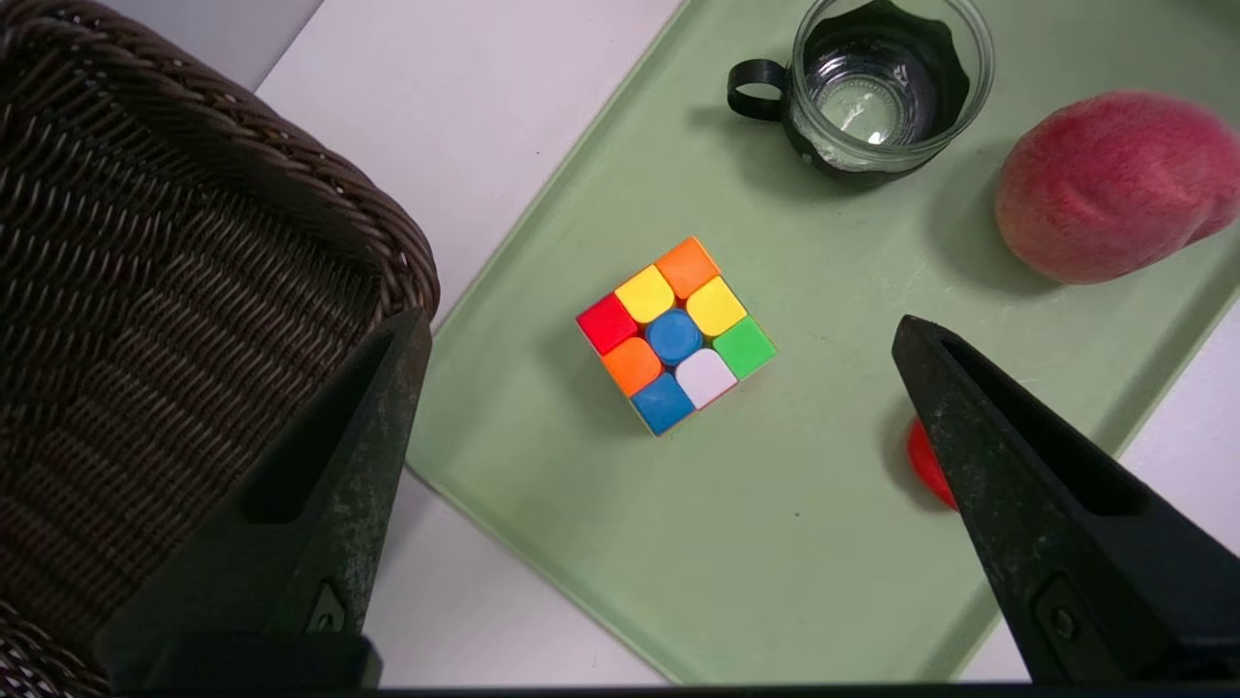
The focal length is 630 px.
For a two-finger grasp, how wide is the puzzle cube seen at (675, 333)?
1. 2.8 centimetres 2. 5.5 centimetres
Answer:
2
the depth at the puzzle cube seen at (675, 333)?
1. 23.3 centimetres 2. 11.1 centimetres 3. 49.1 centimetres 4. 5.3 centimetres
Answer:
1
